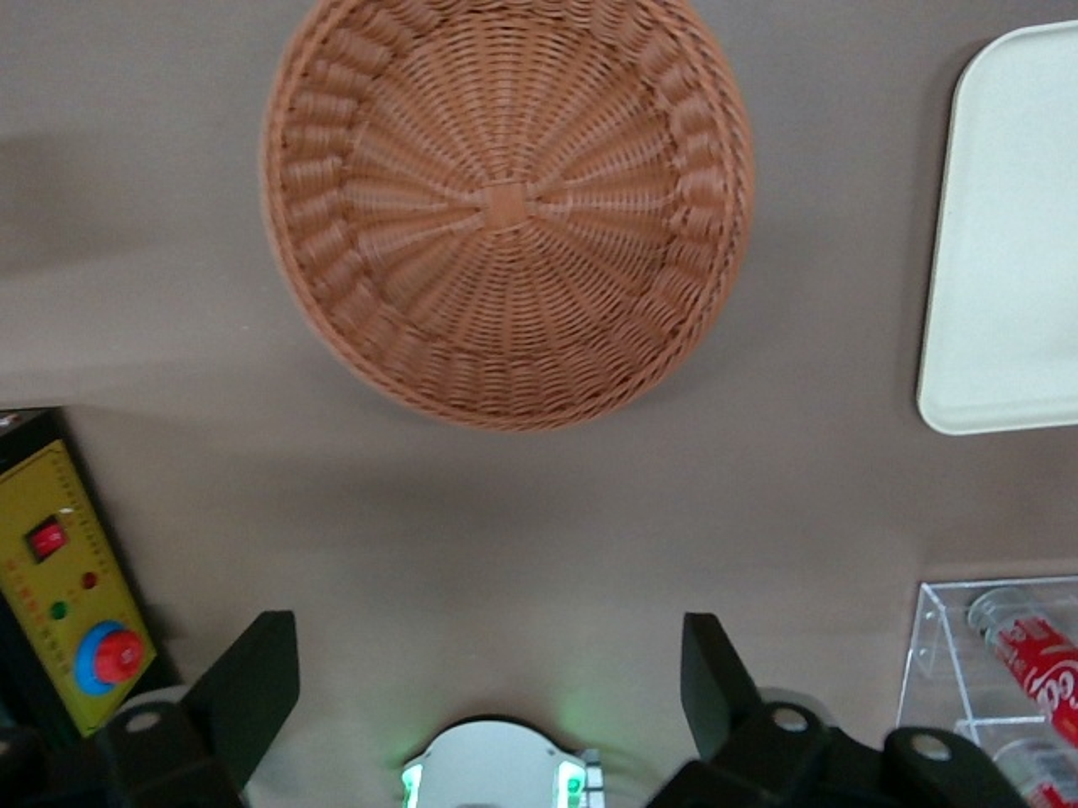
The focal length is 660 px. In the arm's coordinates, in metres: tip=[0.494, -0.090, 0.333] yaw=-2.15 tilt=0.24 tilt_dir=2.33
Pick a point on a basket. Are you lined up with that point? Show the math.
Basket: pixel (507, 202)
Going straight down, the gripper lands at: (548, 307)
Error right in the image ≈ -0.027 m
Error up in the image ≈ 0.070 m
Image right, in the arm's axes = (cos(yaw), sin(yaw)) = (cos(-2.15), sin(-2.15)) = (-0.547, -0.837)
Image up, in the arm's axes = (-sin(yaw), cos(yaw)) = (0.837, -0.547)
Move = error right * image right + error up * image up = -0.027 * (-0.547, -0.837) + 0.070 * (0.837, -0.547) = (0.073, -0.016) m
Goal = tip + move = (0.494, -0.090) + (0.073, -0.016) = (0.567, -0.106) m
Length of the move = sqrt(0.073^2 + (-0.016)^2) = 0.075 m
Lined up (within 0.02 m)? 0.075 >= 0.02, so no
